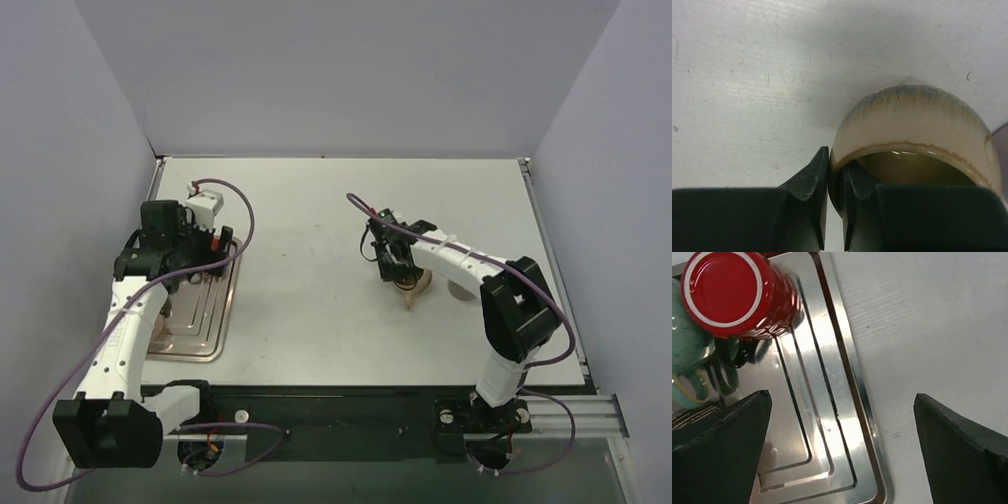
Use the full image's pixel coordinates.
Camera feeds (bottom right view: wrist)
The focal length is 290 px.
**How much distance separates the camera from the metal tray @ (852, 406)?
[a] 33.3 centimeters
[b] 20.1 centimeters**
a

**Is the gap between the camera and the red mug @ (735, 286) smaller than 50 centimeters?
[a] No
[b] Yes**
b

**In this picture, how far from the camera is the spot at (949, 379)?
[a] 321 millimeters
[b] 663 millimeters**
a

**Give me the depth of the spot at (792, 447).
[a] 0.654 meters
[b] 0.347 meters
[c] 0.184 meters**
b

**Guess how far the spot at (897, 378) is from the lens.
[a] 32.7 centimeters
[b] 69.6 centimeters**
a

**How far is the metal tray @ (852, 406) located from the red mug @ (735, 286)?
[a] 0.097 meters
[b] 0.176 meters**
b

